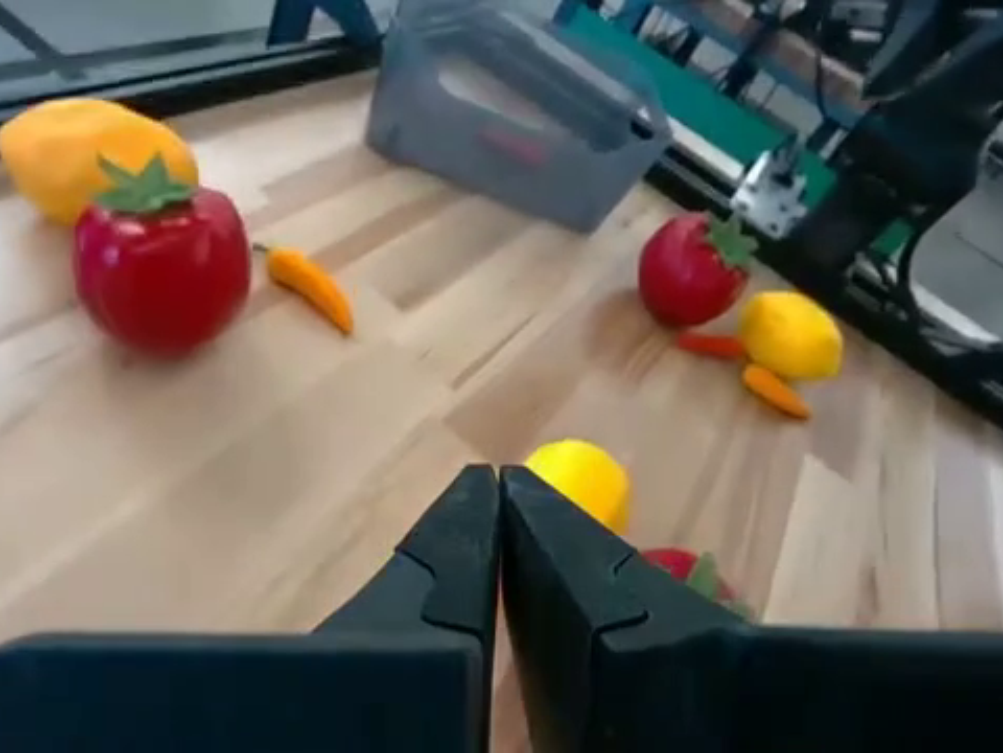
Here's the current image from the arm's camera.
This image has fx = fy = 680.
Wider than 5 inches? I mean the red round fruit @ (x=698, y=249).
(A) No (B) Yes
A
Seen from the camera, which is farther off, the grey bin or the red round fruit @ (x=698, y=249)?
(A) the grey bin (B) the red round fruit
A
